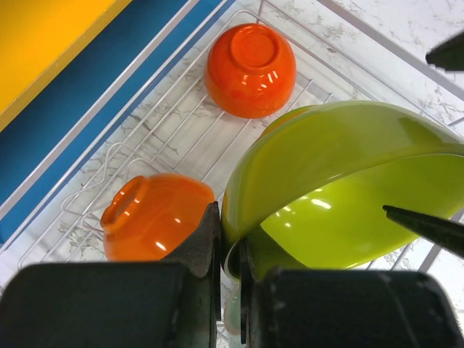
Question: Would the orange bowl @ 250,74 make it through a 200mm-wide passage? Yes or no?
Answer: yes

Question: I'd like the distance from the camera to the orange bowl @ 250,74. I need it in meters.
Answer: 0.293m

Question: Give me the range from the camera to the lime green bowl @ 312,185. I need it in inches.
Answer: 3.4in

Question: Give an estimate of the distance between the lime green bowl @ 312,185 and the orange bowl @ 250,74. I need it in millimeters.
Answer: 231mm

